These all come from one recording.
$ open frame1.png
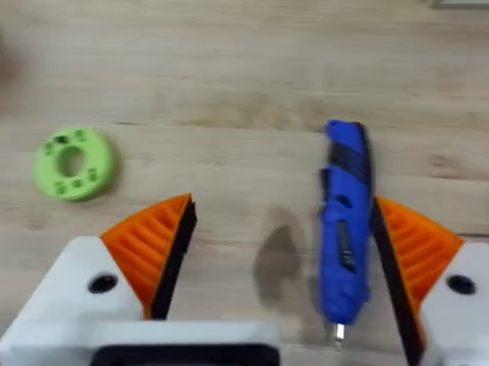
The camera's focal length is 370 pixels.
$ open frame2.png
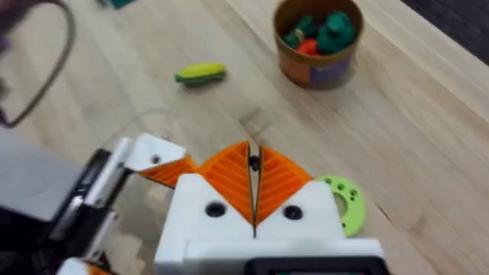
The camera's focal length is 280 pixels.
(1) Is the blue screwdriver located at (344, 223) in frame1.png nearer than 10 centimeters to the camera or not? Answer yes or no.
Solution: No.
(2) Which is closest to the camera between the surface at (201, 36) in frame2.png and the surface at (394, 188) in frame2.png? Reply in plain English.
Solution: The surface at (394, 188) in frame2.png sits closer.
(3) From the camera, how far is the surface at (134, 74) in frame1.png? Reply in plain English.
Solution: 47.8 centimeters.
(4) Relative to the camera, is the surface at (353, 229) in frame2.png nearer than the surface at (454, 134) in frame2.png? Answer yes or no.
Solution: Yes.
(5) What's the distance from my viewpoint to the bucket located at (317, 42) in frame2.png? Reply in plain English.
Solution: Approximately 44.8 centimeters.
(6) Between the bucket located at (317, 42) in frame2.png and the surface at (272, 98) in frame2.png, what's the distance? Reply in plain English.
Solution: Estimated: 11.9 centimeters.
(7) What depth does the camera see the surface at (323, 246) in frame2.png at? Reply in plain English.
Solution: Looks like 11.0 centimeters.
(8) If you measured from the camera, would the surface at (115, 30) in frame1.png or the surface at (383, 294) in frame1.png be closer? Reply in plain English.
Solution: The surface at (383, 294) in frame1.png is closer.
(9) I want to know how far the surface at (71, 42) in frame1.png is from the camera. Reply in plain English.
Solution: Depth: 50.4 centimeters.
